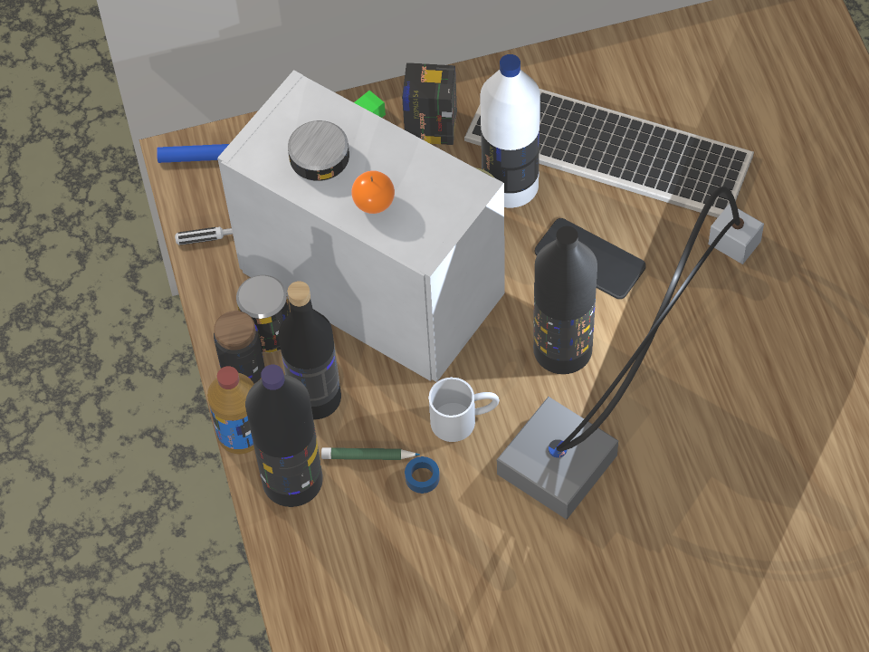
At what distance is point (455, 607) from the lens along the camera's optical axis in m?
3.097

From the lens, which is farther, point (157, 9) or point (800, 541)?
point (157, 9)

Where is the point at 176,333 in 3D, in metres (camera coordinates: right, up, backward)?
(-0.503, -0.015, -4.335)

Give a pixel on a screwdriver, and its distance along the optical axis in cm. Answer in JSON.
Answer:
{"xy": [201, 235], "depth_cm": 340.4}

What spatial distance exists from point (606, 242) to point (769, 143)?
0.321 metres

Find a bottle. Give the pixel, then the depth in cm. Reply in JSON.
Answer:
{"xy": [310, 351], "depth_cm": 309.1}

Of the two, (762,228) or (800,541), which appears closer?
(800,541)

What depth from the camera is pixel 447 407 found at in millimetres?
3254

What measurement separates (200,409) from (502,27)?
946mm

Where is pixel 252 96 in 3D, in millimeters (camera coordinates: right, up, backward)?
(-322, 405, -3910)

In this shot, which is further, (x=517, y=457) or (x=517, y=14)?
(x=517, y=14)

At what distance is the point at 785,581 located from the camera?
3101mm

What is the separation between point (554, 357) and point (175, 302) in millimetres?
1326

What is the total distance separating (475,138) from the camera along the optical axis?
348.5cm

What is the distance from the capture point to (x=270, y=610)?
310.3cm

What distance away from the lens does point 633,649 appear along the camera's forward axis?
120.33 inches

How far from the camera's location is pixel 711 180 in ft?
11.254

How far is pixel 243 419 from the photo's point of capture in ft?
10.325

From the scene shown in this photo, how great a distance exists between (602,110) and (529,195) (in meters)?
0.196
